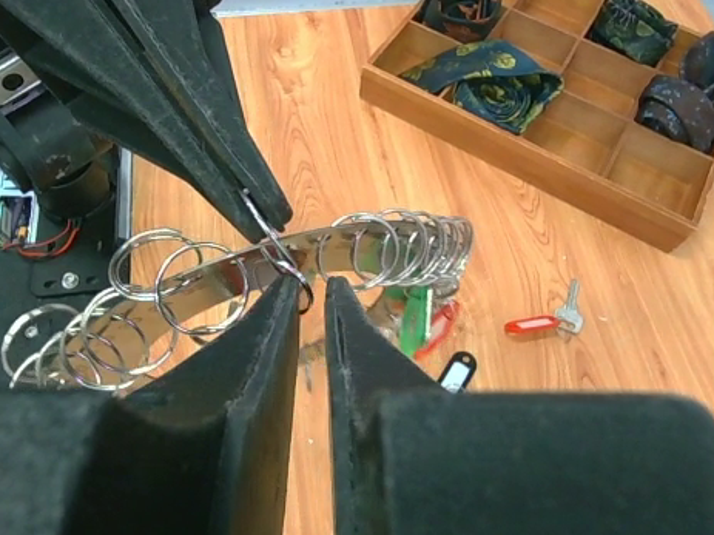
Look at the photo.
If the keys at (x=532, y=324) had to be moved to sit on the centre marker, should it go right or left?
left
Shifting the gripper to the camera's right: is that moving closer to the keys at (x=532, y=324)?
yes
